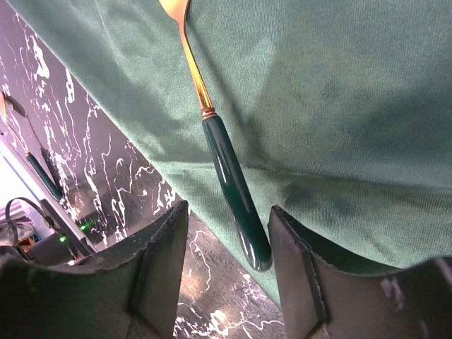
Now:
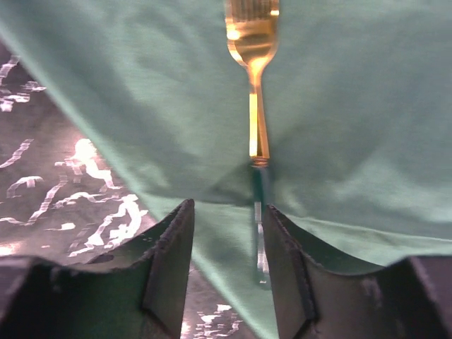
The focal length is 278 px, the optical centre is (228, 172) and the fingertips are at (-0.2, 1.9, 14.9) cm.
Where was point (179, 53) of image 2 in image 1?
[139, 32]
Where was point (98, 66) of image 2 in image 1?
[108, 65]
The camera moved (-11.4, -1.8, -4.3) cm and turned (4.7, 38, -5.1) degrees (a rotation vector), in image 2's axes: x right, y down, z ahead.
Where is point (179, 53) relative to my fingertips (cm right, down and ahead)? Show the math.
Same point in image 1: (139, 32)
Lens distortion: small
Corrected for the turn = (139, 32) rotated by (-4.7, -38, 5.1) degrees = (-136, -39)
Disparity in x = -136 − 179 = -315 px
Pixels from centre = -136 − 228 = -364 px
Depth = (focal length × move right − pixels from centre × move ahead) / disparity = (278 × (-11.4) − (-364) × (-4.3)) / (-315) = (-3169.2 − 1565.2) / (-315) = -4734.4 / (-315) = 15.0 cm
Right of the camera = (x − centre x) × depth / focal length = (179 − 228) × 15.0 / 278 = -2.6 cm
Down from the camera = (y − centre y) × depth / focal length = (53 − 172) × 15.0 / 278 = -6.4 cm
Offset = (right, down, depth) − fingertips = (-2.6, -6.4, 15.0) − (-0.2, 1.9, 14.9) = (-2.4, -8.3, 0.1) cm
Is that point where the fingertips would close? no
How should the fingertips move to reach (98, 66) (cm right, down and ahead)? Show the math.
Same point in image 1: (108, 65)
Lens distortion: small
Corrected for the turn = (108, 65) rotated by (-4.7, -38, 5.1) degrees = (-235, -17)
Disparity in x = -235 − 98 = -333 px
Pixels from centre = -235 − 228 = -463 px
Depth = (focal length × move right − pixels from centre × move ahead) / disparity = (278 × (-11.4) − (-463) × (-4.3)) / (-333) = (-3169.2 − 1990.9) / (-333) = -5160.1 / (-333) = 15.5 cm
Right of the camera ≈ -7.4 cm
Down from the camera ≈ -6.0 cm
Offset = (right, down, depth) − fingertips = (-7.4, -6.0, 15.5) − (-0.2, 1.9, 14.9) = (-7.2, -7.9, 0.6) cm
Is that point where the fingertips would close? no
